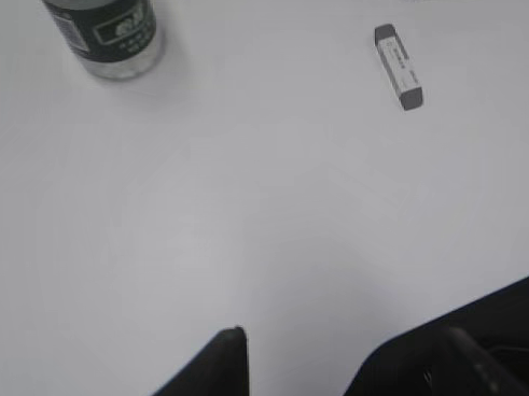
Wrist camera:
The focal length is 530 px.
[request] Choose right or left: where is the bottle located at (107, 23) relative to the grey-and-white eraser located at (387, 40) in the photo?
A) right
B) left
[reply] B
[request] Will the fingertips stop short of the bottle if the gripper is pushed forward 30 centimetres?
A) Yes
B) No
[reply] B
